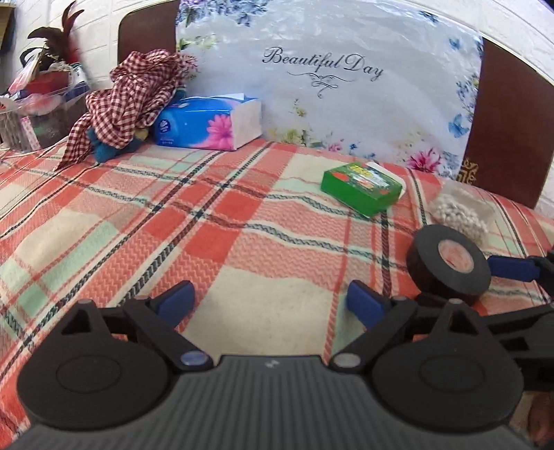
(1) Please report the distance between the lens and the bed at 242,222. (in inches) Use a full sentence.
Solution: The camera sees the bed at 242,222 at a depth of 7.9 inches.
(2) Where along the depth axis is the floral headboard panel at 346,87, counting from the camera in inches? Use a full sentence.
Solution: The z-distance from the camera to the floral headboard panel at 346,87 is 12.3 inches.
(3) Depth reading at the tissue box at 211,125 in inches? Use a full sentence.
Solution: In this image, the depth of the tissue box at 211,125 is roughly 11.9 inches.
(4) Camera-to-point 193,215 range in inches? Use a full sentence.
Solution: In camera coordinates, point 193,215 has a depth of 8.1 inches.
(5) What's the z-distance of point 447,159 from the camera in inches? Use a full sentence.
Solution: In this image, the depth of point 447,159 is roughly 12.5 inches.
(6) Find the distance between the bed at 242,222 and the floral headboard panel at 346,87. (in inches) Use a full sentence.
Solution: The Euclidean distance from the bed at 242,222 to the floral headboard panel at 346,87 measures 10.0 inches.
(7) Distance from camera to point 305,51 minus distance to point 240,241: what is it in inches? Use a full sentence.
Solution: Point 305,51 sits deeper in the scene than point 240,241, by 4.6 inches.
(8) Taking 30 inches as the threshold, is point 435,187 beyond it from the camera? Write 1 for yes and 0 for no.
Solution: 0
